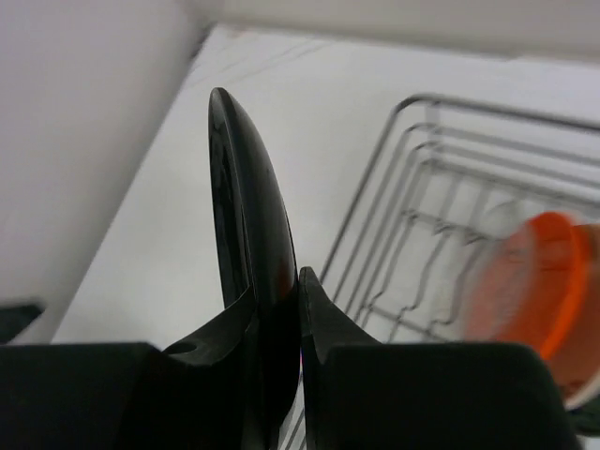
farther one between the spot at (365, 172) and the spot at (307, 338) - the spot at (365, 172)
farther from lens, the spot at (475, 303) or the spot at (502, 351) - the spot at (475, 303)
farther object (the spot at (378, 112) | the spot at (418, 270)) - the spot at (378, 112)
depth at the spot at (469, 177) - 40cm
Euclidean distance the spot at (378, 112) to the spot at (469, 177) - 14cm
